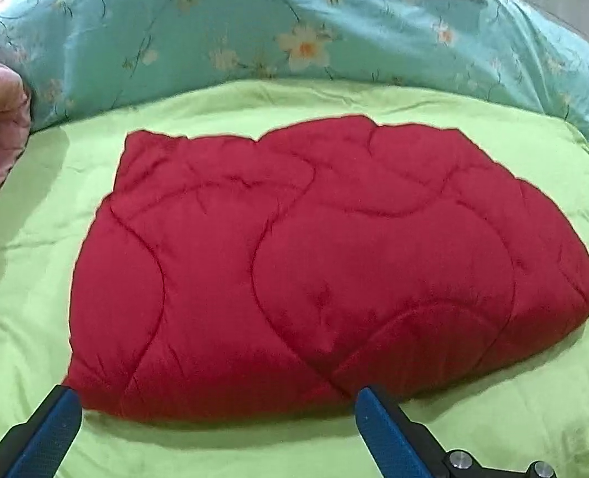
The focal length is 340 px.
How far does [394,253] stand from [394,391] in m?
0.092

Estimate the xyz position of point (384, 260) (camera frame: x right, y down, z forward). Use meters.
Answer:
(0.058, 0.012, 0.218)

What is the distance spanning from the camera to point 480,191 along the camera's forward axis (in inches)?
11.41

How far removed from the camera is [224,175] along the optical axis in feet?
0.978

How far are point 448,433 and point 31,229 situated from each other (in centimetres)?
53.9

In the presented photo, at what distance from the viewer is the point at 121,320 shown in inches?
7.66

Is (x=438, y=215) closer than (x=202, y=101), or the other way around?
(x=438, y=215)

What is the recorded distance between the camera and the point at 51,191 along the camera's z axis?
0.440m

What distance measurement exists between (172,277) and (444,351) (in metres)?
0.190

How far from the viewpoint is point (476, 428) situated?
212 millimetres

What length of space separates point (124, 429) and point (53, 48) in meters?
0.662

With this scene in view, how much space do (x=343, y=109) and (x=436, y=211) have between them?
0.430 m

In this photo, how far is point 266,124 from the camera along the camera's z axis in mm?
562

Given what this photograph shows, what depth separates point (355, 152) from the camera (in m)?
0.327

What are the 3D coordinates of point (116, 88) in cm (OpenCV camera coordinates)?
(-32.1, -30.6, 55.8)

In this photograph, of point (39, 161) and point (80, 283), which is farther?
point (39, 161)

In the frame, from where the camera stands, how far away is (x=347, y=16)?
1.809ft

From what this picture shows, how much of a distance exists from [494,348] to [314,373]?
5.69 inches

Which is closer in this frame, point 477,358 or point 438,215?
point 477,358

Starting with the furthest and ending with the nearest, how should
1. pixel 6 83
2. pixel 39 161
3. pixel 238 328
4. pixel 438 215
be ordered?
pixel 39 161
pixel 6 83
pixel 438 215
pixel 238 328

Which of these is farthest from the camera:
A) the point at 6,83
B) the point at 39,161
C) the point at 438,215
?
the point at 39,161

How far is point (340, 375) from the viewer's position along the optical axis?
200mm

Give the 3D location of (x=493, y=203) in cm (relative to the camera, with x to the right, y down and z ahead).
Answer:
(18.5, -3.8, 27.9)
